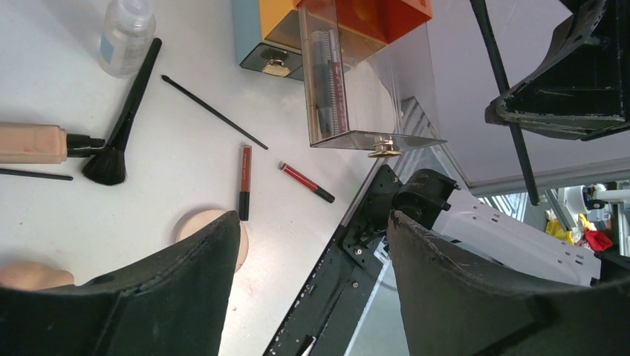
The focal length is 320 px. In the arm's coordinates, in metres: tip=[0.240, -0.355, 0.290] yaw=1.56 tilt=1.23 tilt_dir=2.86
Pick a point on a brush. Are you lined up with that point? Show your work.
Brush: at (103, 170)
Where the gripper would land if lowered vertically: (166, 244)
Offset right in the picture ~ -0.073 m
Offset up in the picture ~ 0.072 m
Picture right, in the arm's axes = (cos(yaw), sin(yaw)) = (cos(1.56), sin(1.56)) = (0.011, 1.000)
Picture up, in the arm's axes = (-sin(yaw), cos(yaw)) = (-1.000, 0.011)
Move = offset right * picture right + offset up * picture up = -0.073 * (0.011, 1.000) + 0.072 * (-1.000, 0.011) = (-0.073, -0.072) m
Goal = tip + move = (0.240, -0.355) + (-0.073, -0.072) = (0.167, -0.427) m
Distance to move = sqrt((-0.073)**2 + (-0.072)**2) = 0.103 m
Lined up (within 0.02 m)? 0.103 >= 0.02, so no
